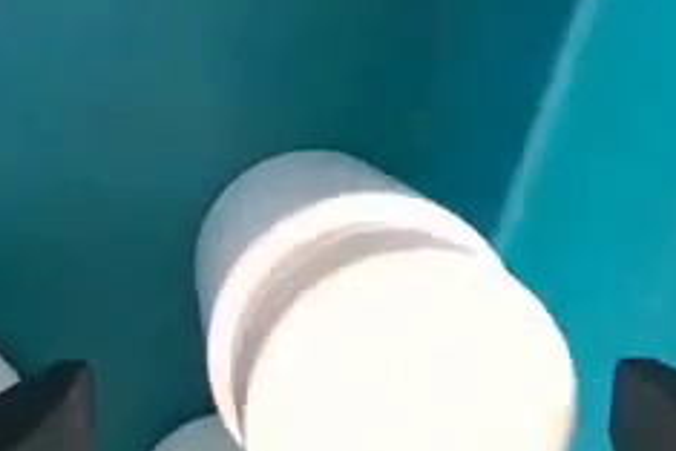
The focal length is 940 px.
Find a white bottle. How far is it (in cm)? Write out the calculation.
Pixel: (386, 351)
Edges: (232, 430), (518, 282)
Apparent size = √((518 − 232)² + (430 − 282)²) = 322 px
Physical size ≈ 3.3 cm
Depth = focal length × physical size / apparent size = 940 × 3.3 / 322 = 9.6 cm
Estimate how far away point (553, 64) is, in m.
0.165
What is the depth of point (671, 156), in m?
0.170
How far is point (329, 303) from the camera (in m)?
0.094
